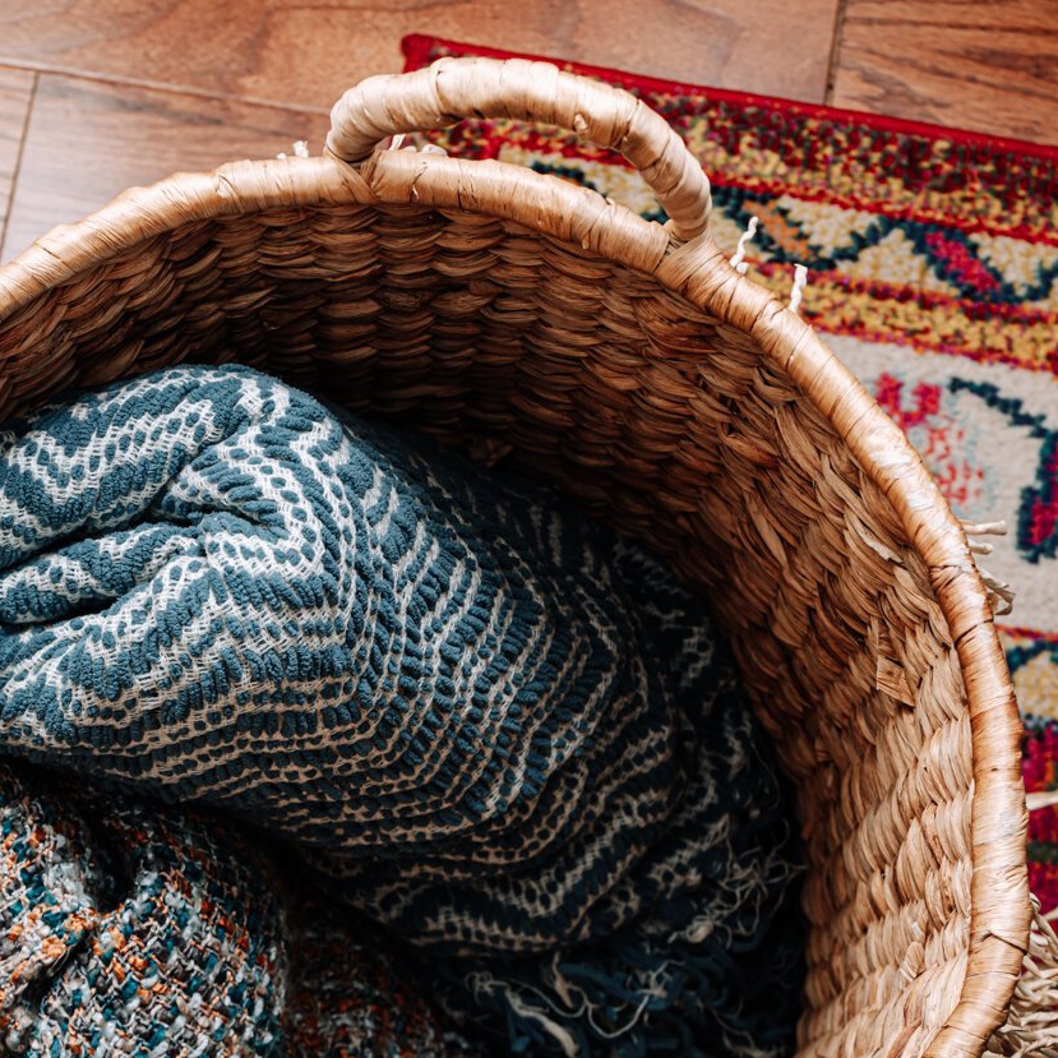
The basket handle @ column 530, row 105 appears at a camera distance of 702 millimeters.
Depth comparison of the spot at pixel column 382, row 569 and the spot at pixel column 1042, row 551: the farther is the spot at pixel column 1042, row 551.
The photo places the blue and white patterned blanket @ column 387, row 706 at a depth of 783 millimeters.
